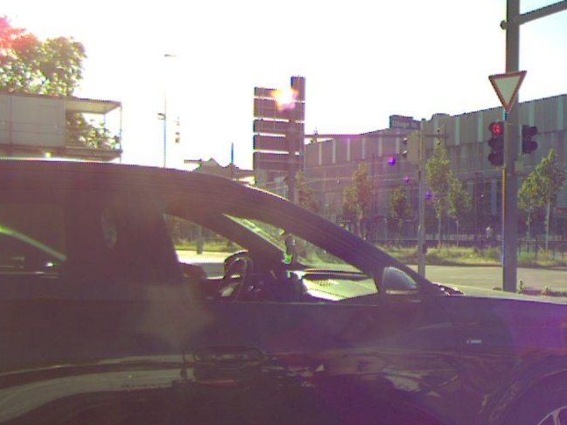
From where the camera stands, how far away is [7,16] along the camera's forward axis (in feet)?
231

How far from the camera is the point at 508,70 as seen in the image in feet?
51.6

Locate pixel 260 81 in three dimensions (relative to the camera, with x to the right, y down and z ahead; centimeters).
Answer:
(-73, -473, 3361)

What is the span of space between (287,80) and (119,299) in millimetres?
31280

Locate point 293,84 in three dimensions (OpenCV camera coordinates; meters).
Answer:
(0.51, -4.74, 34.02)

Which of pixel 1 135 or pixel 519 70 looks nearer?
pixel 519 70

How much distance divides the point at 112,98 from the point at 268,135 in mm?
20721

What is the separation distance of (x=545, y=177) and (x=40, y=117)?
2635 cm

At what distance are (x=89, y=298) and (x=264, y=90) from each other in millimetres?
30794

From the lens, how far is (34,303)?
3.22 m

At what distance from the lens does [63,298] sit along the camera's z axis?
320 centimetres

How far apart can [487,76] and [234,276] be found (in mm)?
12388

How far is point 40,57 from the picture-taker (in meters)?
68.5

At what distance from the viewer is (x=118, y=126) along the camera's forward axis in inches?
1983

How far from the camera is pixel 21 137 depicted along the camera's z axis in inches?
1902

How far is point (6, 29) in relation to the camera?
3067 inches

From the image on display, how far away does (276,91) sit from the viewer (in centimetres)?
3384

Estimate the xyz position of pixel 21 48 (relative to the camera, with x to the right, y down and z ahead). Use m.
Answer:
(-18.52, -11.50, 69.31)

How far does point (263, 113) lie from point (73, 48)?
4176cm
